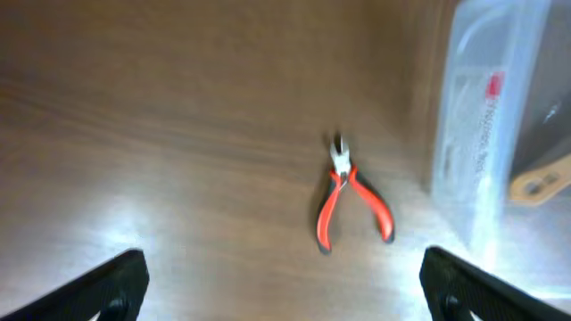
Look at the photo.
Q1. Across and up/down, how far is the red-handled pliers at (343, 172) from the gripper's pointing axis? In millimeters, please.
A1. right by 49 mm, then down by 45 mm

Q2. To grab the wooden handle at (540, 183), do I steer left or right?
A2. right

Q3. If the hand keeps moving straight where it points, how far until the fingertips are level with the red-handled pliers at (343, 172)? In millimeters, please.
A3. 146 mm

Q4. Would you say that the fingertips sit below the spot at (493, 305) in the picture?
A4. no

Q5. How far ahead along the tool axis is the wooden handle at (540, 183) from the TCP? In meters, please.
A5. 0.121 m

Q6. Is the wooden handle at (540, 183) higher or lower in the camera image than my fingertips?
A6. higher

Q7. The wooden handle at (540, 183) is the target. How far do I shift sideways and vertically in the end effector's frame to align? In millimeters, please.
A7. right by 197 mm, then down by 41 mm

